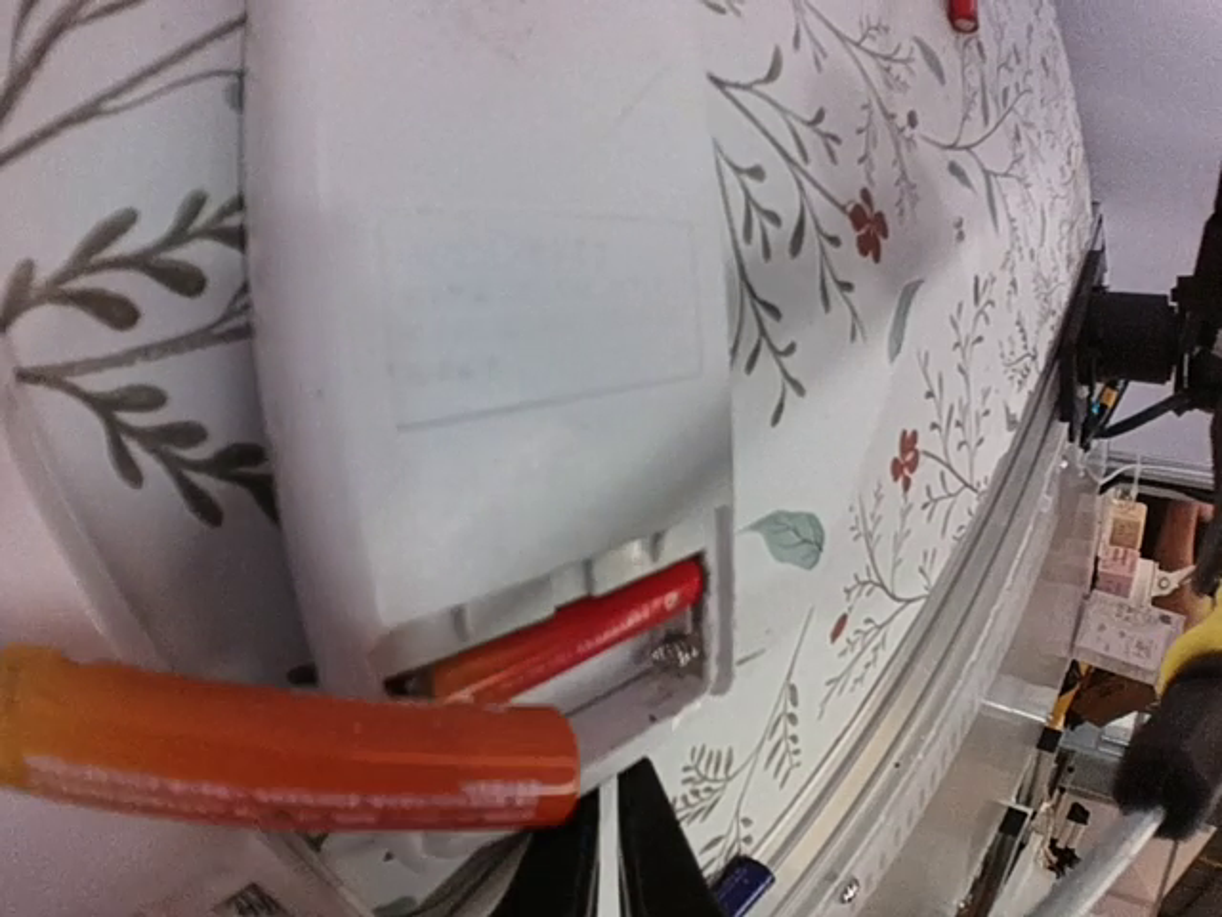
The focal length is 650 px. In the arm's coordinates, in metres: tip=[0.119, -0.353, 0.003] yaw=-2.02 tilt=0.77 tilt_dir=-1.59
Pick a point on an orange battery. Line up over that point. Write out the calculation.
Orange battery: pixel (287, 744)
Going straight down, the gripper lands at: (593, 769)
Gap right in the picture ≈ -0.049 m
Gap up in the picture ≈ 0.034 m
Picture right, in the arm's axes = (cos(yaw), sin(yaw)) = (cos(-2.02), sin(-2.02)) = (-0.434, -0.901)
Picture up, in the arm's axes = (-sin(yaw), cos(yaw)) = (0.901, -0.434)
Move = gap right * picture right + gap up * picture up = -0.049 * (-0.434, -0.901) + 0.034 * (0.901, -0.434) = (0.052, 0.029) m
Target = tip + move = (0.119, -0.353) + (0.052, 0.029) = (0.171, -0.324) m
Length of the move = sqrt(0.052^2 + 0.029^2) = 0.060 m
Lined up before moving (within 0.02 m)? 0.060 >= 0.02, so no
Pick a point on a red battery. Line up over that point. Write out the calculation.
Red battery: pixel (590, 633)
Going straight down, the gripper lands at: (593, 769)
Gap right in the picture ≈ -0.014 m
Gap up in the picture ≈ 0.034 m
Picture right, in the arm's axes = (cos(yaw), sin(yaw)) = (cos(-2.02), sin(-2.02)) = (-0.434, -0.901)
Picture up, in the arm's axes = (-sin(yaw), cos(yaw)) = (0.901, -0.434)
Move = gap right * picture right + gap up * picture up = -0.014 * (-0.434, -0.901) + 0.034 * (0.901, -0.434) = (0.037, -0.002) m
Target = tip + move = (0.119, -0.353) + (0.037, -0.002) = (0.156, -0.355) m
Length of the move = sqrt(0.037^2 + (-0.002)^2) = 0.037 m
Lined up before moving (within 0.02 m)? 0.037 >= 0.02, so no
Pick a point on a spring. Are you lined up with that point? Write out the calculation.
Spring: pixel (673, 658)
Going straight down, the gripper lands at: (593, 769)
Gap right in the picture ≈ 0.003 m
Gap up in the picture ≈ 0.025 m
Picture right, in the arm's axes = (cos(yaw), sin(yaw)) = (cos(-2.02), sin(-2.02)) = (-0.434, -0.901)
Picture up, in the arm's axes = (-sin(yaw), cos(yaw)) = (0.901, -0.434)
Move = gap right * picture right + gap up * picture up = 0.003 * (-0.434, -0.901) + 0.025 * (0.901, -0.434) = (0.021, -0.014) m
Target = tip + move = (0.119, -0.353) + (0.021, -0.014) = (0.140, -0.367) m
Length of the move = sqrt(0.021^2 + (-0.014)^2) = 0.025 m
Lined up (within 0.02 m)? 0.025 >= 0.02, so no
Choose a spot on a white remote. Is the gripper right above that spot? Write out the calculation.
White remote: pixel (499, 287)
Going straight down, the gripper lands at: (593, 769)
Gap right in the picture ≈ -0.026 m
Gap up in the picture ≈ 0.071 m
Picture right, in the arm's axes = (cos(yaw), sin(yaw)) = (cos(-2.02), sin(-2.02)) = (-0.434, -0.901)
Picture up, in the arm's axes = (-sin(yaw), cos(yaw)) = (0.901, -0.434)
Move = gap right * picture right + gap up * picture up = -0.026 * (-0.434, -0.901) + 0.071 * (0.901, -0.434) = (0.075, -0.007) m
Target = tip + move = (0.119, -0.353) + (0.075, -0.007) = (0.194, -0.360) m
Length of the move = sqrt(0.075^2 + (-0.007)^2) = 0.075 m
Lined up (within 0.02 m)? 0.075 >= 0.02, so no
